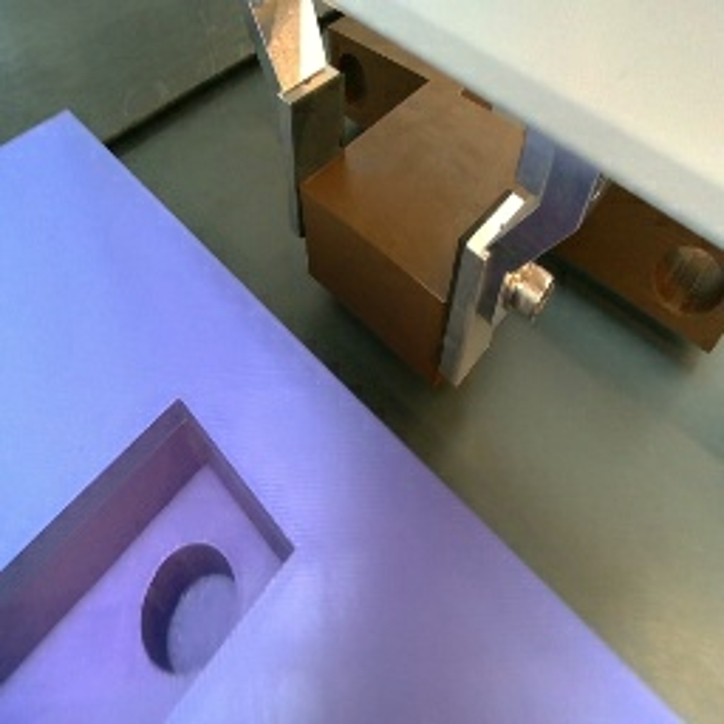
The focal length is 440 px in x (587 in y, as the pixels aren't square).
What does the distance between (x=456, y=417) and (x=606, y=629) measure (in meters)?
0.060

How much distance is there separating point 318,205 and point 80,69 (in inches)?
5.91

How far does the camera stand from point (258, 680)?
0.206 feet

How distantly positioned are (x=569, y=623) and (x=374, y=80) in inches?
7.75

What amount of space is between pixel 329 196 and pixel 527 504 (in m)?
0.097

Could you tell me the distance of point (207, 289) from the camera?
0.328ft

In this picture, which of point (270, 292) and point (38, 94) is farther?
point (38, 94)

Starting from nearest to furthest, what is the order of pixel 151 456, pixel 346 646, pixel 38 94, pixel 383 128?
pixel 346 646 → pixel 151 456 → pixel 383 128 → pixel 38 94

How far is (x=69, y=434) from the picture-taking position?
8.3 centimetres

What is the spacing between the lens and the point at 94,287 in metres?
0.102

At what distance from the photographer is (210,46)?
0.798ft

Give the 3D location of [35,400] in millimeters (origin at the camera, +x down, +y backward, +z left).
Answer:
(5, -87, 63)

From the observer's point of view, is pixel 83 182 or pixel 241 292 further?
pixel 83 182

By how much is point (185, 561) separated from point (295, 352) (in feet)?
0.140

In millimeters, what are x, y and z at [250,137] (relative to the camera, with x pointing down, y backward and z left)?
(-89, -230, 54)

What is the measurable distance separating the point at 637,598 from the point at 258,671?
10.7cm

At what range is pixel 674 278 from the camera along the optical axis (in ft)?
0.529

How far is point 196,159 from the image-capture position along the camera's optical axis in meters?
0.221

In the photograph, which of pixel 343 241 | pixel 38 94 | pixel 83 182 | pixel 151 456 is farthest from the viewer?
pixel 38 94

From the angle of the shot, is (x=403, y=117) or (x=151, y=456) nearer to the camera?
(x=151, y=456)

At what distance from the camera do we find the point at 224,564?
9.6 centimetres

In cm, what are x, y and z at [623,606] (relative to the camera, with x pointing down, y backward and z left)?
(4.9, -11.8, -7.2)

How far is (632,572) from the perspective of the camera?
0.399 feet
